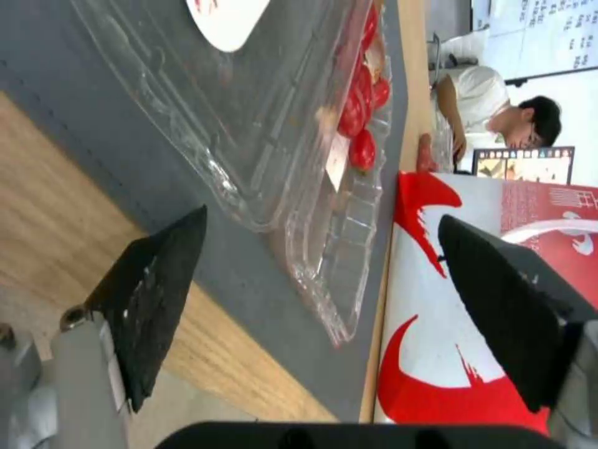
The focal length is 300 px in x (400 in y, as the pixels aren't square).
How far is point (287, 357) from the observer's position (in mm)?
182

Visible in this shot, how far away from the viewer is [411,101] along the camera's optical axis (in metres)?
0.500

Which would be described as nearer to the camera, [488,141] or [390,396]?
[390,396]

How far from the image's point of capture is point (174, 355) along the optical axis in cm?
11.4

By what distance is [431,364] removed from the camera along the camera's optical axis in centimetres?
32.5

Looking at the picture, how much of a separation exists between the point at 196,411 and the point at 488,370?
0.947 feet

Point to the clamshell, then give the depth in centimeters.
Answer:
(280, 125), 16.4 centimeters

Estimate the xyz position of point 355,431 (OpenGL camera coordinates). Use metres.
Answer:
(0.009, -0.024, -0.048)

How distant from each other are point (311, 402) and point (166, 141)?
6.60 inches

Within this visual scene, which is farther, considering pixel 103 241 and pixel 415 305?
pixel 415 305

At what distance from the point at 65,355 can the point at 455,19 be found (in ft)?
11.416

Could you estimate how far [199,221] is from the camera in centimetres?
11.4

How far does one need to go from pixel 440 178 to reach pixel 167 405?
0.382m

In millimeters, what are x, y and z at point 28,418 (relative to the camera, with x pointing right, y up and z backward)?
(-55, -29, -61)

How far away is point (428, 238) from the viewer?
362 mm

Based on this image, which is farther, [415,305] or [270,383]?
[415,305]

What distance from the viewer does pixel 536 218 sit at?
31.4 cm

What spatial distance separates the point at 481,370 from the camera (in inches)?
11.78
